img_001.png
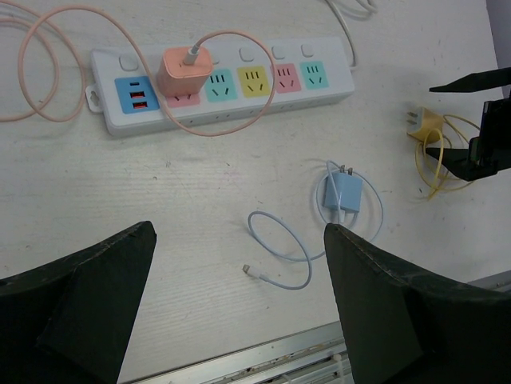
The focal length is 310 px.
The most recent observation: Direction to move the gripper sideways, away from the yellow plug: left.
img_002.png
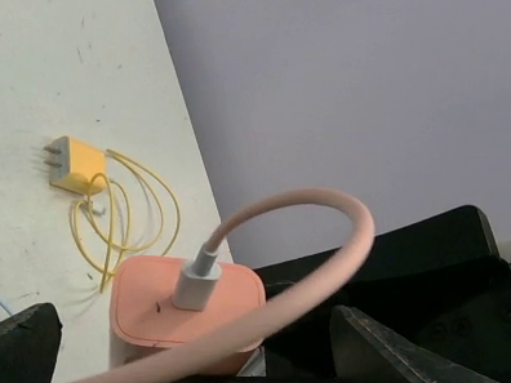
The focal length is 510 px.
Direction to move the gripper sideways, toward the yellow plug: left.
